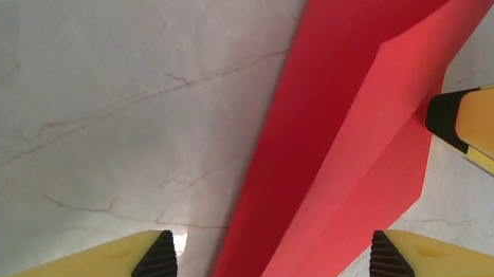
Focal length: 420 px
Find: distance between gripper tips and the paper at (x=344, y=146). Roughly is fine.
The fingertips are 48 mm from the paper at (x=344, y=146).
